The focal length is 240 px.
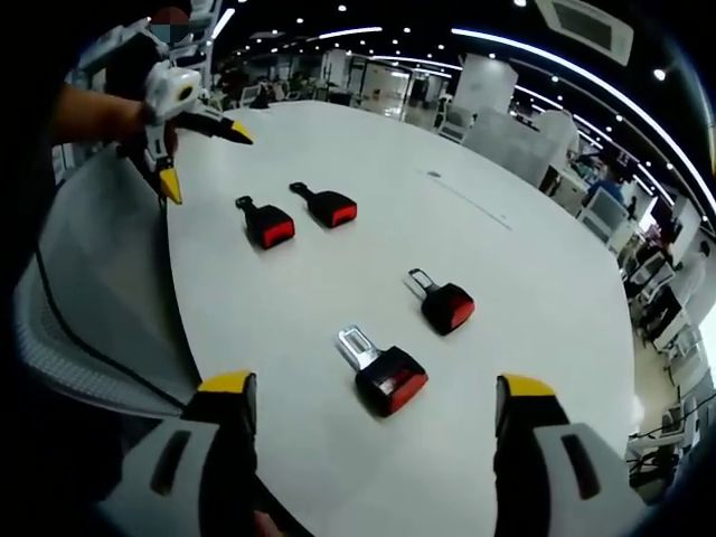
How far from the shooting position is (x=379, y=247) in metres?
0.321

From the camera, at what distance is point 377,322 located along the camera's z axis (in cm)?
23.8

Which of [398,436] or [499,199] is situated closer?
[398,436]

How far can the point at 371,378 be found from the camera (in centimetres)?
17.4

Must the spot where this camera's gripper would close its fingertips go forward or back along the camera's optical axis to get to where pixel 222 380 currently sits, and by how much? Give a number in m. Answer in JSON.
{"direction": "back", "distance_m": 0.033}

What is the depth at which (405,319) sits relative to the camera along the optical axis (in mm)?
246

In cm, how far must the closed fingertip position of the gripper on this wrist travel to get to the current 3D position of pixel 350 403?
7.2

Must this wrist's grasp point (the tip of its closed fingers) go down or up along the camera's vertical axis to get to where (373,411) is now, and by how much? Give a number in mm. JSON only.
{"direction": "down", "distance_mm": 54}

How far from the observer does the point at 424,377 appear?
181 mm

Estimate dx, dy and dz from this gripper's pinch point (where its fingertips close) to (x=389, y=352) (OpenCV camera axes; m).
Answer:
(0.016, 0.006, 0.068)

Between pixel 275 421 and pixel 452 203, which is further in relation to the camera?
pixel 452 203

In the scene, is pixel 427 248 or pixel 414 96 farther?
pixel 414 96

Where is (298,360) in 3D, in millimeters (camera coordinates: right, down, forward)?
(-60, 78, 195)

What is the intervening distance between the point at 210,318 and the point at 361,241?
0.216 metres

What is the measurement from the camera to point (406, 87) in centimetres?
407.6

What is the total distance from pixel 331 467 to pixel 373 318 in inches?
5.95

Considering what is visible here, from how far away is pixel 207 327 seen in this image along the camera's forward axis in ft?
0.642

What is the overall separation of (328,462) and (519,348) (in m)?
0.249

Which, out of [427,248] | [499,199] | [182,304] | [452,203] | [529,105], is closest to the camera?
[182,304]

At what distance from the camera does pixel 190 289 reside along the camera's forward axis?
0.220 metres

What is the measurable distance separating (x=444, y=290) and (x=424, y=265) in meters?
0.071

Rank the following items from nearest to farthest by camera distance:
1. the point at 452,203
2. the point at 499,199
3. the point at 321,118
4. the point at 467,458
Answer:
the point at 467,458, the point at 452,203, the point at 499,199, the point at 321,118

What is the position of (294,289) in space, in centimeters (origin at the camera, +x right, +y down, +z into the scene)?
(-7.7, 1.7, 25.0)

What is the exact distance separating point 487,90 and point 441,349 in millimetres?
5535

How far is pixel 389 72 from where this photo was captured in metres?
3.920

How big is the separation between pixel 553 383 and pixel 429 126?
5.276 m

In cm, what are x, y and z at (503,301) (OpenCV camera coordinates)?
(19.4, 3.9, 29.0)
